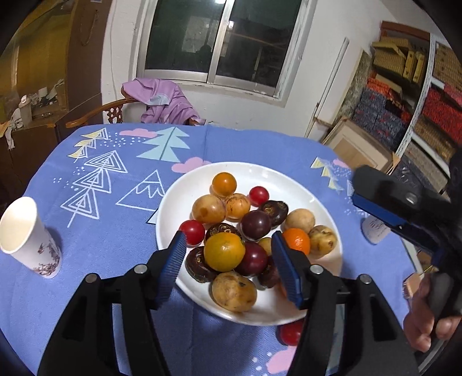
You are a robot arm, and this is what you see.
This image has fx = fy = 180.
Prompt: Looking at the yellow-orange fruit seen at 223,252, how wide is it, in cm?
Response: roughly 3.8 centimeters

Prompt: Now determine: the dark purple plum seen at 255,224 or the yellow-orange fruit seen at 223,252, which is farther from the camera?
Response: The dark purple plum is deeper.

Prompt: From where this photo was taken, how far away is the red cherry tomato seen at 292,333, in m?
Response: The camera is 0.129 meters from the red cherry tomato seen at 292,333.

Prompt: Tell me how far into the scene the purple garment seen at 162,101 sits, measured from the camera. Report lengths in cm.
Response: Close to 79.5 centimeters.

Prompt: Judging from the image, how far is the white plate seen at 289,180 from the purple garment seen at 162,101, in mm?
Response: 800 millimeters

